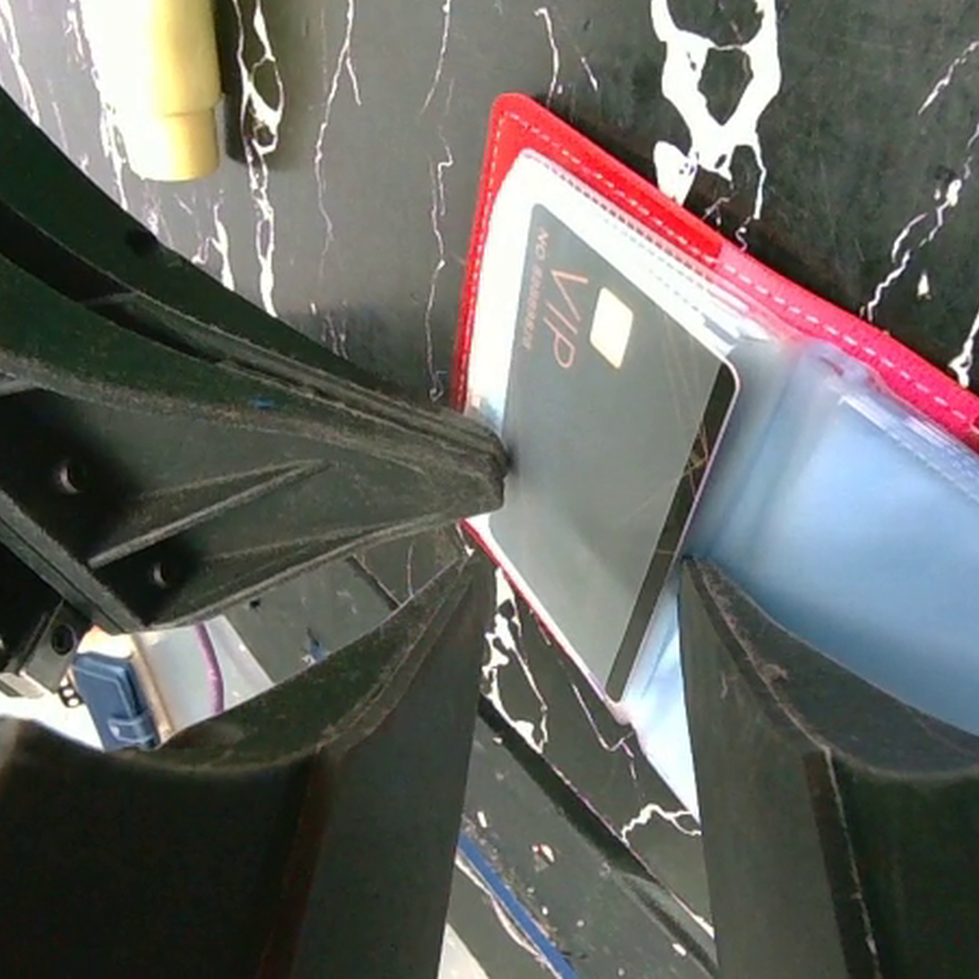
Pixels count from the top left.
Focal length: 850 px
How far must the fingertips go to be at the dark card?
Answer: It's 3.3 centimetres.
